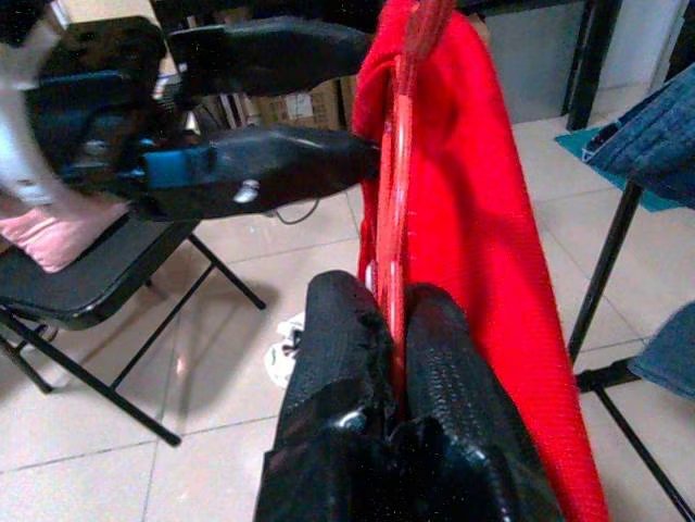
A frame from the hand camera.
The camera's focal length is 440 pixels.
Operator: Relative to the camera, is the spot at (x=641, y=320) nearer than the black chair at pixel (x=76, y=283)?
Robot: nope
Operator: Let me know the depth of the spot at (x=50, y=200). Round it.
Robot: approximately 14 cm
Operator: How much distance lies between the spot at (x=621, y=138) and the black chair at pixel (x=76, y=283), point to point? Round it.
Robot: approximately 89 cm
Operator: Which is farther from the spot the photo was taken from, the spot at (x=621, y=138) or the spot at (x=111, y=40)?
Robot: the spot at (x=621, y=138)
Operator: what is distance between the spot at (x=111, y=40) and the spot at (x=265, y=417)
Round it.
Robot: approximately 89 cm
